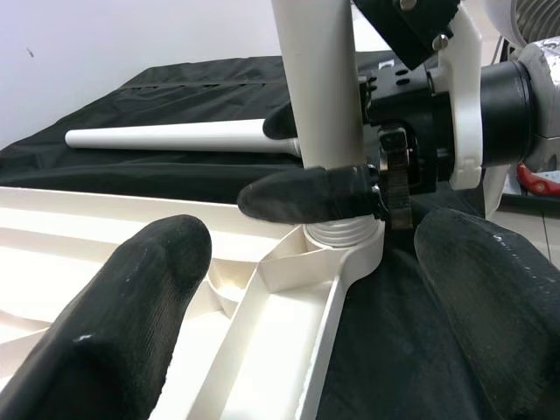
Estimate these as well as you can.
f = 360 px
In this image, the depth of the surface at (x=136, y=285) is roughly 64 mm.
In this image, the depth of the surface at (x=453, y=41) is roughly 131 mm.
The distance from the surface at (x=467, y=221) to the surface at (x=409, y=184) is 86 mm.
